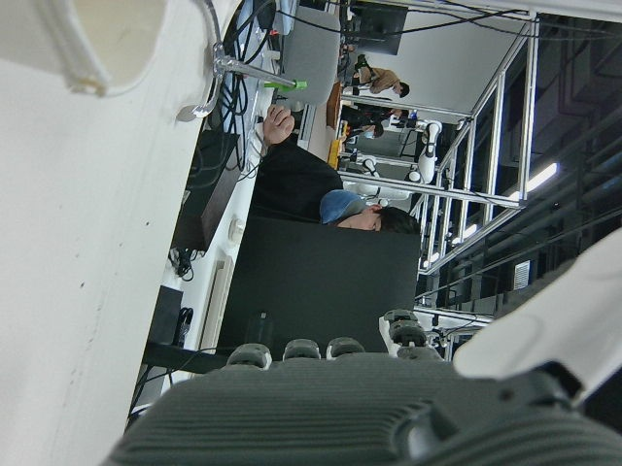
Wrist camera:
> Tell me how far into the scene point (135, 349) sits, measured from the camera.
(a) 12.2 centimetres (b) 49.5 centimetres (c) 24.6 centimetres
b
> Work out whether point (547, 403) or point (51, 376) is the more distant one.
(a) point (547, 403) (b) point (51, 376)
b
> Camera distance of point (28, 82)?
(a) 17.0 centimetres (b) 28.5 centimetres (c) 10.1 centimetres (d) 6.1 centimetres
b
> What's the distance to point (212, 91) from the camera position?
(a) 28.7 centimetres (b) 127.7 centimetres (c) 60.5 centimetres
c
